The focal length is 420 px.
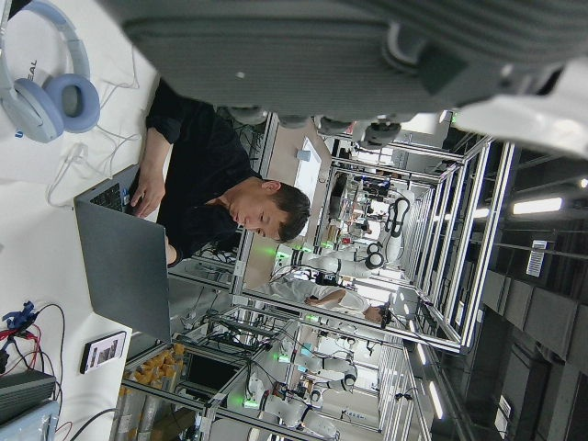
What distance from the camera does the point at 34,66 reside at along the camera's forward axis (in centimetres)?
69.9

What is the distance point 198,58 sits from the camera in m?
0.088

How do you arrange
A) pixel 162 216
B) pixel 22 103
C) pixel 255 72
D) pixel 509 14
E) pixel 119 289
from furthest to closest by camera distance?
pixel 162 216
pixel 119 289
pixel 22 103
pixel 255 72
pixel 509 14

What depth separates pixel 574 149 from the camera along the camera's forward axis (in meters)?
0.098

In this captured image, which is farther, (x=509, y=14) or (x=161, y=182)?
(x=161, y=182)

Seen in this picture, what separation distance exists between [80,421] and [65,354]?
8.30 inches

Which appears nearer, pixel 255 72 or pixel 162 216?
pixel 255 72

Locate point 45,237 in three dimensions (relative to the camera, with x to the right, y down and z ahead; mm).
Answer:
(-497, 37, 844)

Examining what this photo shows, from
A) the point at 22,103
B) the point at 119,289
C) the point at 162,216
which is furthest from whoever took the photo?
the point at 162,216

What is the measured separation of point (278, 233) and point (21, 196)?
621 millimetres

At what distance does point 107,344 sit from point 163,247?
376 millimetres

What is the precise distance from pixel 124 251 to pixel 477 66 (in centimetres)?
91.8

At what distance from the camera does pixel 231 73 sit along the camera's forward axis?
92 millimetres

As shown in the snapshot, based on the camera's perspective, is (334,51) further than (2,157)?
No

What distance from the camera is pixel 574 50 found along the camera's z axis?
0.222 ft

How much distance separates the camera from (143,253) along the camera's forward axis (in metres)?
0.885

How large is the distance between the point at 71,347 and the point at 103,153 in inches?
17.53

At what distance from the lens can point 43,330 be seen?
88.8cm

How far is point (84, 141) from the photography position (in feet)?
2.854

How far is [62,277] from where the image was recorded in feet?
2.945

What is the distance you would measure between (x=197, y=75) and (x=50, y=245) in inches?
35.52

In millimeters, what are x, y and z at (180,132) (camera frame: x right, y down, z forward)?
(-293, -219, 1081)

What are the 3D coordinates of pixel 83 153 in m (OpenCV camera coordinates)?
(-0.436, -0.133, 0.872)
